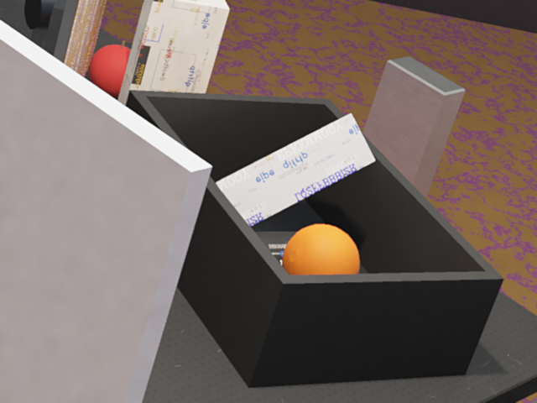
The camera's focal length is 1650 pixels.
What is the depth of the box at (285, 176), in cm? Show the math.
True size ≈ 16.2 cm
Opposite edges: (232, 204), (363, 137)
Size in pixels = sqrt((363 - 232)^2 + (204 - 137)^2) = 147 px
Depth = focal length * true size / size in pixels = 1650 * 16.2 / 147 = 181.8 cm
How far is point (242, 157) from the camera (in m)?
1.905
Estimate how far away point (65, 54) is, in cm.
126.4
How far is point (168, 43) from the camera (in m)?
1.972
